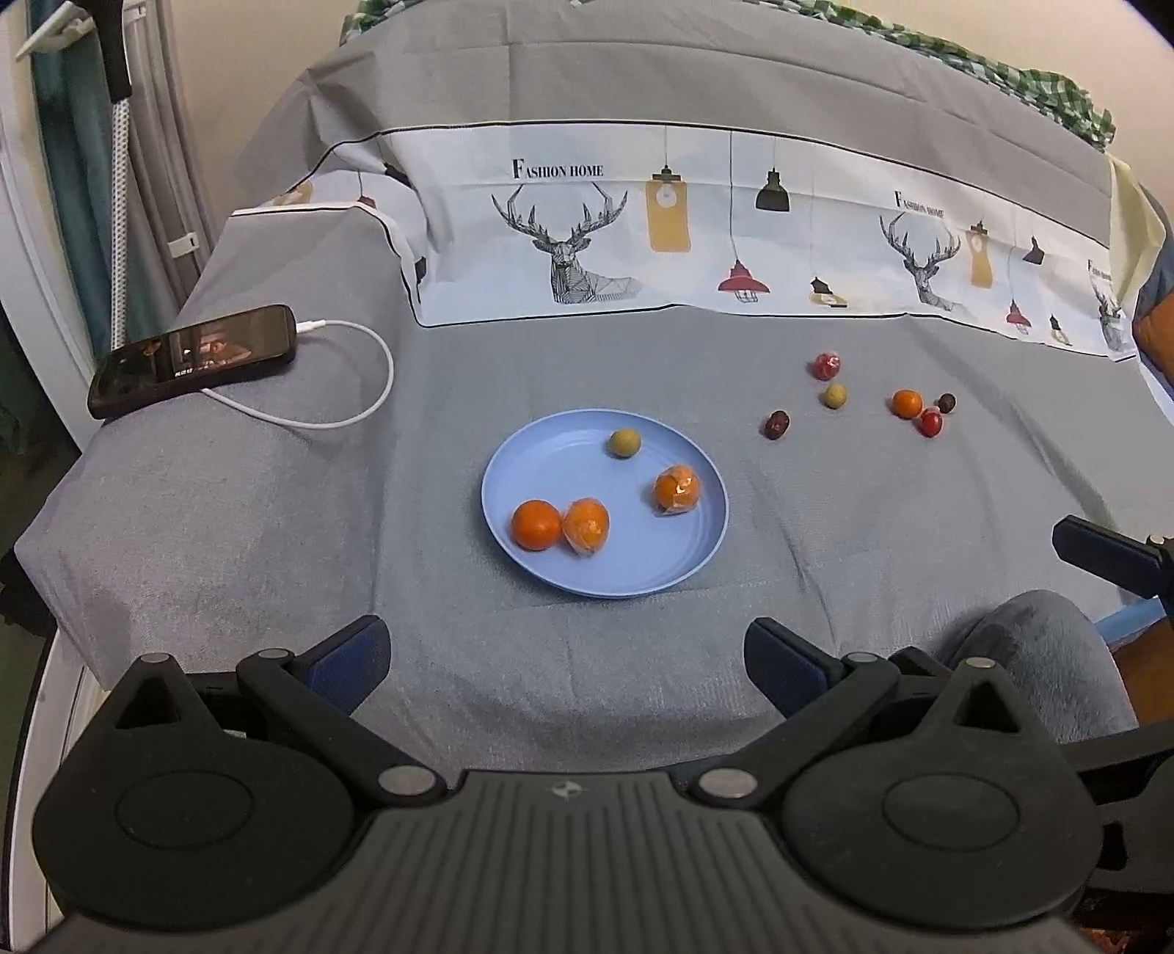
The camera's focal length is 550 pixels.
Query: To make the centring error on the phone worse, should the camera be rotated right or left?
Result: Right
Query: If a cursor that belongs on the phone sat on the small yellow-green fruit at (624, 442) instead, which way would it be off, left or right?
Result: Right
